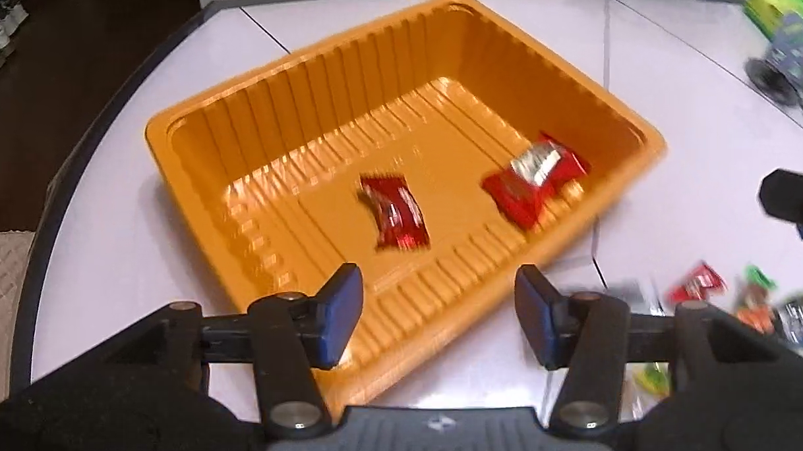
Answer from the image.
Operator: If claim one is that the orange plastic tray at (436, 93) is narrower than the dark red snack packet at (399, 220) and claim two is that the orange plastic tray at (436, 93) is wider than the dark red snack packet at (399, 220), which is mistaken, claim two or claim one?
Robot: Claim one
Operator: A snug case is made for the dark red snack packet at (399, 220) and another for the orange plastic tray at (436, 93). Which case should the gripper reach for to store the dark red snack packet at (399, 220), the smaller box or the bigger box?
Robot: The smaller box
